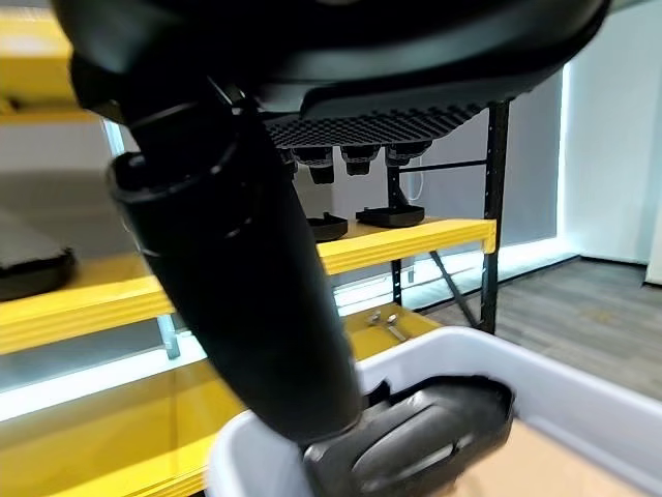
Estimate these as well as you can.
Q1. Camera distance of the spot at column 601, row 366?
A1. approximately 44.0 in

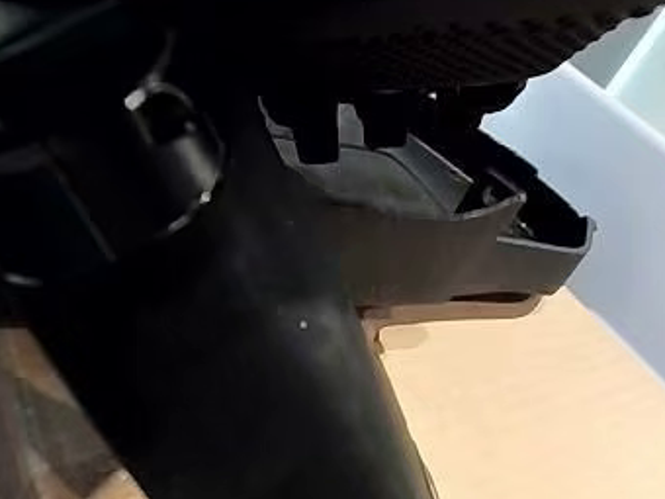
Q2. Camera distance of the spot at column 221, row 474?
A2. approximately 2.6 in

